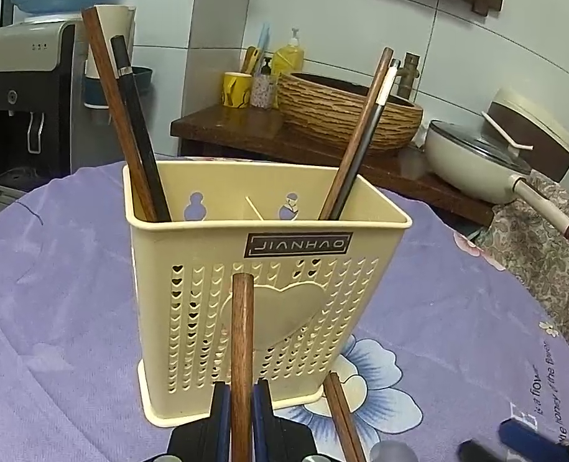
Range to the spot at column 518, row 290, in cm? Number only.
50.0
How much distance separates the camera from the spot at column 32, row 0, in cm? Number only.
61.8
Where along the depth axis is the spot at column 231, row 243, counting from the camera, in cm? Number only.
15.9
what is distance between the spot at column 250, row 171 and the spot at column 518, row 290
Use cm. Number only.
48.3
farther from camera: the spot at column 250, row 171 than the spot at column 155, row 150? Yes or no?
No
